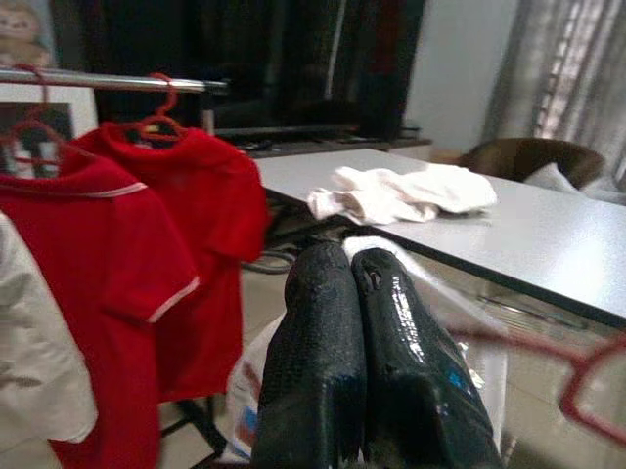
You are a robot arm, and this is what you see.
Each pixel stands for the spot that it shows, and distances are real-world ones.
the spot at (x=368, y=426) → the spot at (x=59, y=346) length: 61.7 cm
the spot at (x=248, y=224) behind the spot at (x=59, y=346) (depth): 19.8 cm
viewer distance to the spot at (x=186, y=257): 63.2 cm
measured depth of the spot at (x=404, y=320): 6.6 cm
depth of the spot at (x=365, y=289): 7.6 cm
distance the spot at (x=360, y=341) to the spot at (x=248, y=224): 69.0 cm
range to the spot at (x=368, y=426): 6.2 cm
